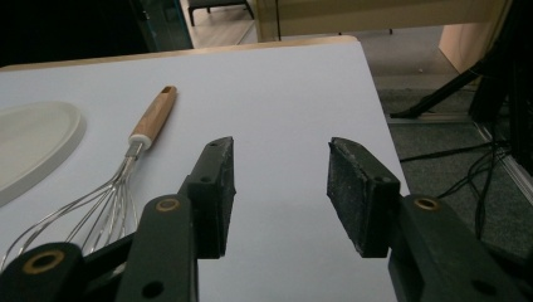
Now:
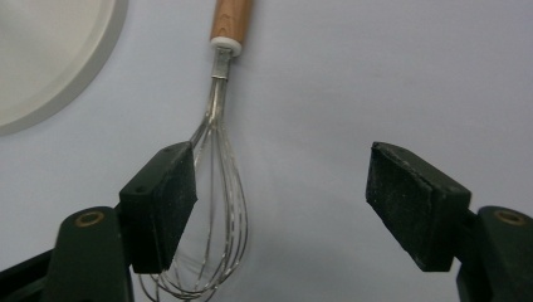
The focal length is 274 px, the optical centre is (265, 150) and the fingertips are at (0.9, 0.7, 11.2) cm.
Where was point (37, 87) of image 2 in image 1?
out of view
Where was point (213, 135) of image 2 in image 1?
[115, 190]
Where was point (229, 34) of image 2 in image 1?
[142, 133]
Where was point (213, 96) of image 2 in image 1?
[123, 167]
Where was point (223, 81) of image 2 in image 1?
[134, 158]
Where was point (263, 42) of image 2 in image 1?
[170, 142]
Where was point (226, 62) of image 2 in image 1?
[138, 148]
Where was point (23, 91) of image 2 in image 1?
out of view
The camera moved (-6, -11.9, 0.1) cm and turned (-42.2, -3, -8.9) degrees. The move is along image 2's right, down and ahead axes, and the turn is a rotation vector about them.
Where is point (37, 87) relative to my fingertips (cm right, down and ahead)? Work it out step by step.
Match in image 1: out of view, so can't triangulate
Depth by eye ≈ 18.9 cm
Right of the camera ≈ -16.0 cm
Down from the camera ≈ -4.4 cm
From the fingertips = (right, down, depth) - fingertips = (-16.0, -4.4, 18.9) - (0.9, 0.7, 11.2) = (-16.9, -5.1, 7.7) cm
Between the fingers? no
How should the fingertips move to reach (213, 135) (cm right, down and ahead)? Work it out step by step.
Match in image 1: (115, 190)
Lens distortion: small
Corrected for the turn = (115, 190) rotated by (42.2, 3, 8.9) degrees = (115, -62)
Shift in y = -62 - 135 = -197 px
Pixels from centre = -62 - 150 = -212 px
Depth = (focal length * move down - pixels from centre * move ahead) / shift = (274 * (-11.9) - (-212) * 0.1) / (-197) = (-3260.6 - (-21.2)) / (-197) = -3239.4 / (-197) = 16.4 cm
Right of the camera = (x - centre x) * depth / focal length = (213 - 265) * 16.4 / 274 = -3.1 cm
Down from the camera = (y - centre y) * depth / focal length = (135 - 150) * 16.4 / 274 = -0.9 cm
From the fingertips = (right, down, depth) - fingertips = (-3.1, -0.9, 16.4) - (0.9, 0.7, 11.2) = (-4.0, -1.6, 5.2) cm
Between the fingers? no
